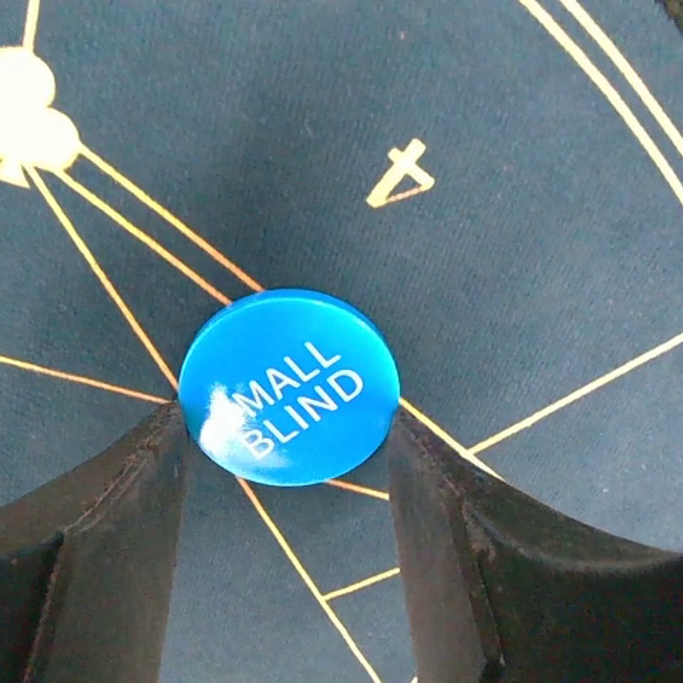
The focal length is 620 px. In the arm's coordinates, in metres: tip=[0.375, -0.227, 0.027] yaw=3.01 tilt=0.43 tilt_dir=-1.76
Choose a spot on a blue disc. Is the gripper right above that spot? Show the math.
Blue disc: pixel (288, 384)
Spot straight below the gripper: (286, 420)
Error right in the picture ~ 0.001 m
Error up in the picture ~ 0.015 m
Picture right, in the arm's axes = (cos(yaw), sin(yaw)) = (cos(3.01), sin(3.01)) = (-0.991, 0.131)
Picture up, in the arm's axes = (-sin(yaw), cos(yaw)) = (-0.131, -0.991)
Move = error right * picture right + error up * picture up = 0.001 * (-0.991, 0.131) + 0.015 * (-0.131, -0.991) = (-0.003, -0.015) m
Target = tip + move = (0.375, -0.227) + (-0.003, -0.015) = (0.372, -0.242) m
Length of the move = sqrt((-0.003)**2 + (-0.015)**2) = 0.015 m
Lined up (within 0.02 m)? 0.015 < 0.02, so yes
